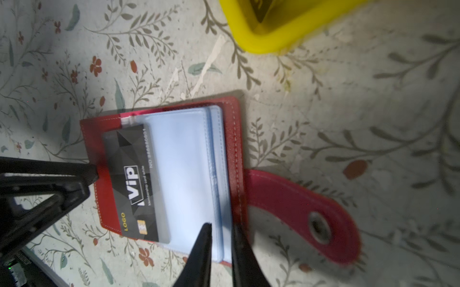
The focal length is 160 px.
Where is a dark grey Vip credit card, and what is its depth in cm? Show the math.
Position in the image: (128, 156)
Opposite edges: (123, 128), (146, 240)
Span in the image = √((146 - 123)² + (240 - 128)²) = 114 px
True span ≈ 8.0 cm
Depth = focal length · true span / span in the image = 160 · 8.0 / 114 = 11.2 cm
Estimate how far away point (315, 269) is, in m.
0.091
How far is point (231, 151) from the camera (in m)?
0.096
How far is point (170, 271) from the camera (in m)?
0.138
